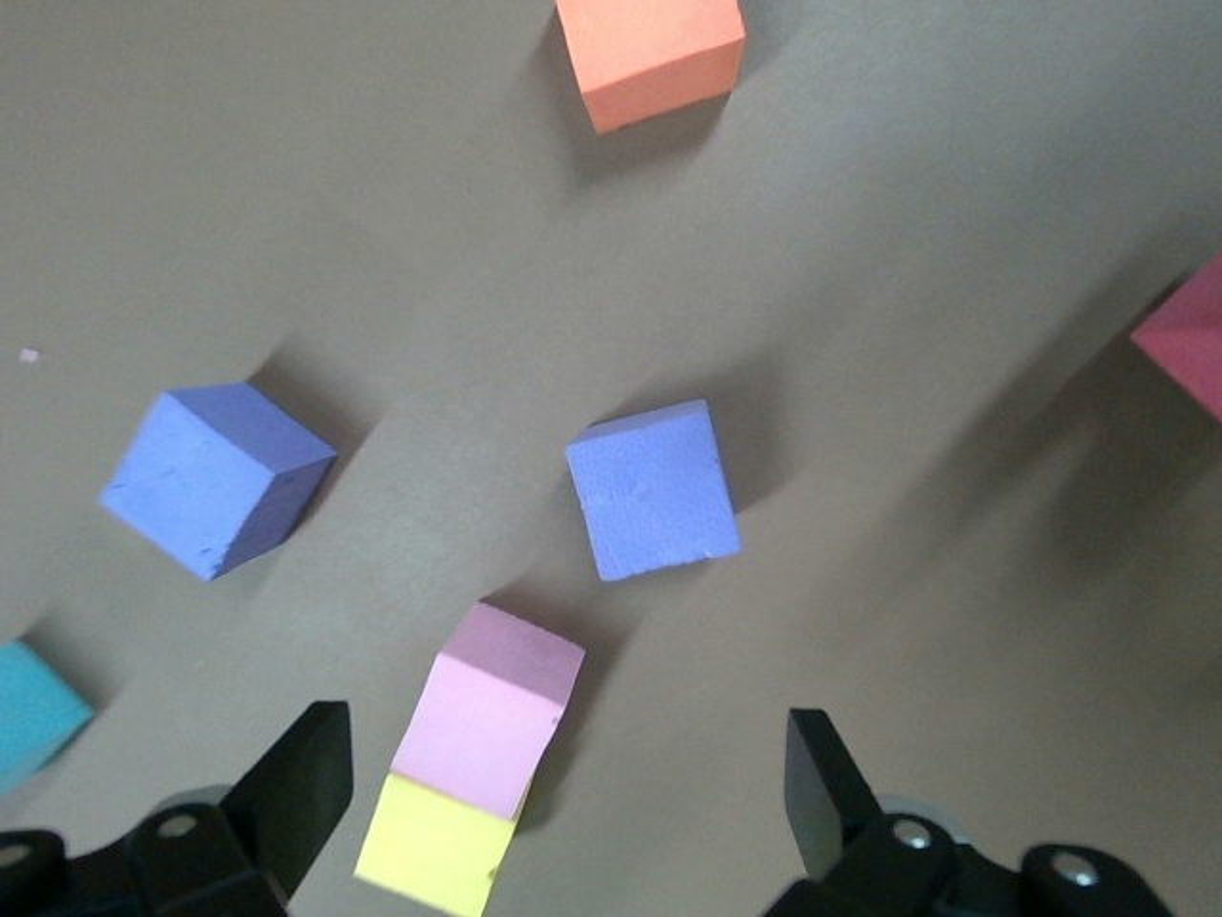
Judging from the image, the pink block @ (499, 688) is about 3 inches long.
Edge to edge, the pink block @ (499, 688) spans 2 inches.
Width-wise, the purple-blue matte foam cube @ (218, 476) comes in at 3 inches.
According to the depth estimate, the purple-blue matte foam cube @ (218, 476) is 12 inches from the camera.
